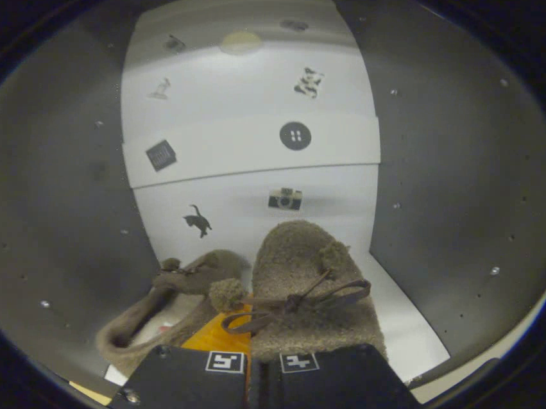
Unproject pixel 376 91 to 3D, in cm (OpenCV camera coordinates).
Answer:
(14.7, -18.3, 21.8)

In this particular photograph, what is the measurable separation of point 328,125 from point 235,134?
11.6 centimetres

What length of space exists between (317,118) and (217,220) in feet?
0.65

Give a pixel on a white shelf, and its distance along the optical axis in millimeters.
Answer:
[240, 150], 239 millimeters

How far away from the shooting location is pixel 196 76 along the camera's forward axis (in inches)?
7.94

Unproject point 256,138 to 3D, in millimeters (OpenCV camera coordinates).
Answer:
(-19, -92, 236)

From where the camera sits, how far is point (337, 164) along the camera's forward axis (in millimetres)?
255

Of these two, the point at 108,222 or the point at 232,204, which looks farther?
the point at 232,204

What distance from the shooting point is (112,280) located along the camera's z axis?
0.16 meters

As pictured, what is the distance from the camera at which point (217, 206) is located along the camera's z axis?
0.848 feet

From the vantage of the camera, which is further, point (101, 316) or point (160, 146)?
point (160, 146)

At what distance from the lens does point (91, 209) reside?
147 millimetres

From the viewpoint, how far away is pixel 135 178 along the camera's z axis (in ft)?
0.76

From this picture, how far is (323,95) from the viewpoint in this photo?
8.87 inches

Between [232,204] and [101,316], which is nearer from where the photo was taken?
[101,316]

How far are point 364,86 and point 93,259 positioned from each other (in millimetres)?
412

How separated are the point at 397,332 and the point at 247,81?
354 mm

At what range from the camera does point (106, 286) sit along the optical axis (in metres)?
0.14
